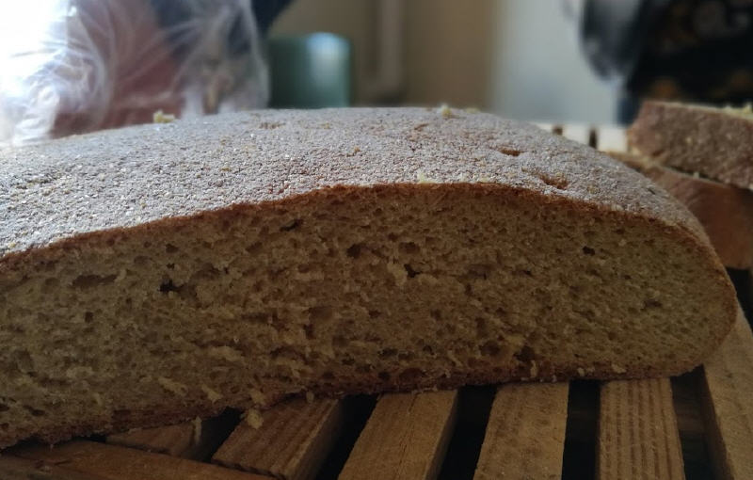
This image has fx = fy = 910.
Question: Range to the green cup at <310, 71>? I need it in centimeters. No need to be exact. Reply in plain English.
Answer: From the lens, the green cup at <310, 71> is about 90cm away.

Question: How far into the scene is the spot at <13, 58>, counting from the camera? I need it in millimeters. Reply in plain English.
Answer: The range from the camera to the spot at <13, 58> is 588mm.

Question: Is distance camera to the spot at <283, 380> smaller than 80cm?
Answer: Yes

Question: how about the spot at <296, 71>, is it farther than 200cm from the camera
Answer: No

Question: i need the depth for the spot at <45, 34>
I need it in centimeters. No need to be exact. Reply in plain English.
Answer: The camera sees the spot at <45, 34> at a depth of 60cm.

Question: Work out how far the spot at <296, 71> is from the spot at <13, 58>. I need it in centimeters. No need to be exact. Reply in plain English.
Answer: The segment joining the spot at <296, 71> and the spot at <13, 58> has a length of 35cm.

